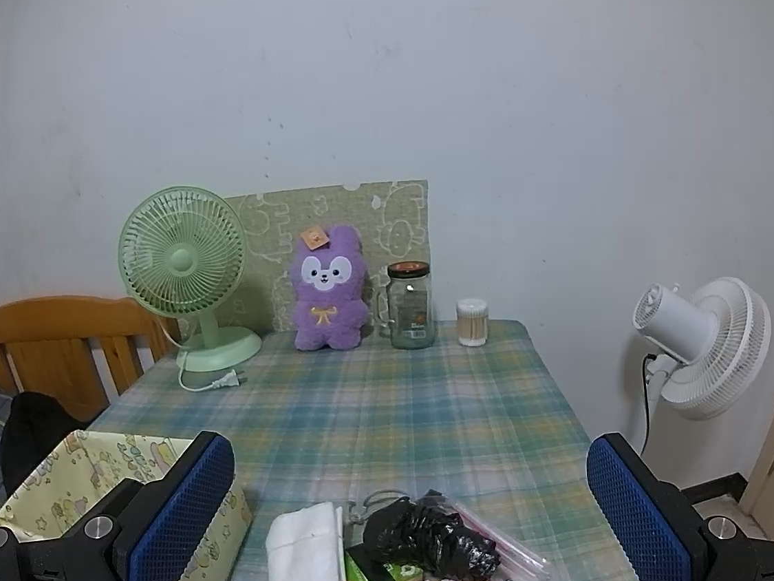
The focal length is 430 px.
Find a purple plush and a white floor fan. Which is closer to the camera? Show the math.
Purple plush: pixel (328, 277), depth: about 73.0 cm
White floor fan: pixel (710, 336), depth: about 64.0 cm
Compare the depths: 64.0 < 73.0
Closer to the camera: white floor fan
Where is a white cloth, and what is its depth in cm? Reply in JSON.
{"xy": [305, 547], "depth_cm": 29.1}
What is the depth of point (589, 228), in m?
0.788
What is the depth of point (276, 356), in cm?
73.8
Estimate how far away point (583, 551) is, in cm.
30.7
